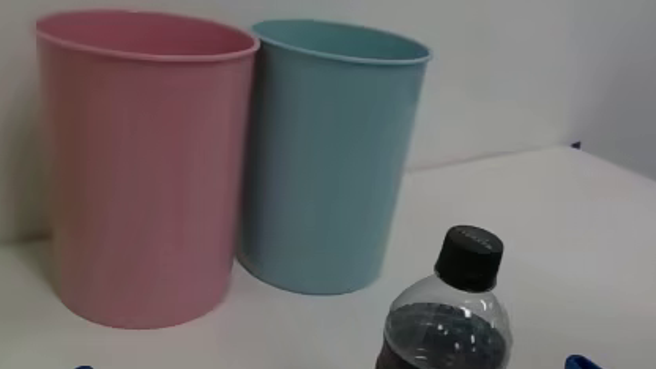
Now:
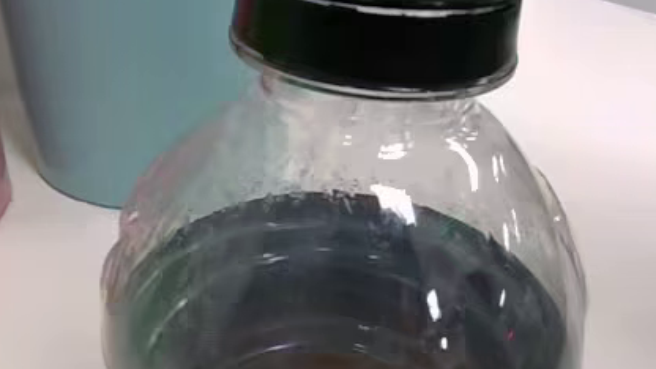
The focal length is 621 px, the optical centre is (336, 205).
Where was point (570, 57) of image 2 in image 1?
[573, 212]
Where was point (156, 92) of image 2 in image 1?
[329, 232]
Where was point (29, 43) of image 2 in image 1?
[265, 200]
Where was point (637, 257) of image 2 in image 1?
[587, 351]
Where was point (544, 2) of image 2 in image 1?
[563, 162]
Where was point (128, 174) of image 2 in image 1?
[303, 273]
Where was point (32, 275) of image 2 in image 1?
[256, 322]
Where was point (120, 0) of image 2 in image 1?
[321, 188]
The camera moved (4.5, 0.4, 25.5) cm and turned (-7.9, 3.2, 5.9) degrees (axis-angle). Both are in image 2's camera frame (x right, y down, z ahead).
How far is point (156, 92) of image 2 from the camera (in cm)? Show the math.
Match in image 1: (329, 232)
Lens distortion: small
With the camera's turn undone = (329, 232) rotated by (7.9, -3.2, -5.9) degrees = (293, 149)
Parallax in x = 293 - 156 = 137 px
Pixels from centre = 293 - 336 = -43 px
Depth = (focal length * move right - pixels from centre * move ahead) / parallax = (621 * 4.5 - (-43) * 25.5) / 137 = (2794.5 - (-1096.5)) / 137 = 3891 / 137 = 28.4 cm
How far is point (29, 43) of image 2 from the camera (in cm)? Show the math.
Match in image 1: (265, 200)
Lens distortion: small
With the camera's turn undone = (265, 200) rotated by (7.9, -3.2, -5.9) degrees = (224, 123)
Parallax in x = 224 - 29 = 195 px
Pixels from centre = 224 - 336 = -112 px
Depth = (focal length * move right - pixels from centre * move ahead) / parallax = (621 * 4.5 - (-112) * 25.5) / 195 = (2794.5 - (-2856)) / 195 = 5650.5 / 195 = 29.0 cm
